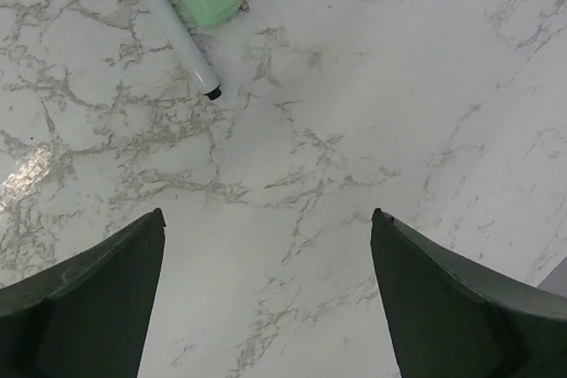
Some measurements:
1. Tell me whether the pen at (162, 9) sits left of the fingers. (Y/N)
Y.
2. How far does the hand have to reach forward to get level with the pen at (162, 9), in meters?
0.092 meters.
